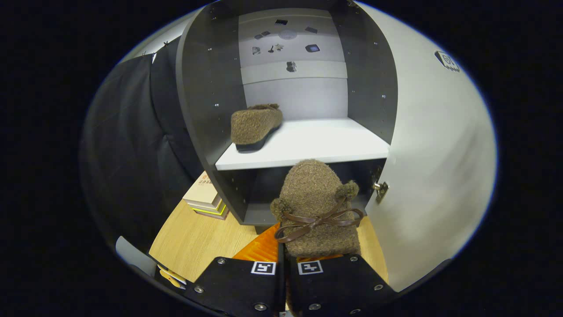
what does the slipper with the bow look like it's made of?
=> it looks like a fuzzy, woolly fabric.
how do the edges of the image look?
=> the corners are black and the view is curved, like it was shot through a fisheye lens.
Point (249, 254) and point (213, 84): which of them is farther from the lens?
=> point (213, 84)
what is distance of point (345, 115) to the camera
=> about 449 mm
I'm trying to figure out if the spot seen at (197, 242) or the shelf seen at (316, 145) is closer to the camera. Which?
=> the shelf
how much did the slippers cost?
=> can't tell from the photo
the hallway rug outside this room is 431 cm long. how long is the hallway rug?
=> the hallway rug is 431 cm long.
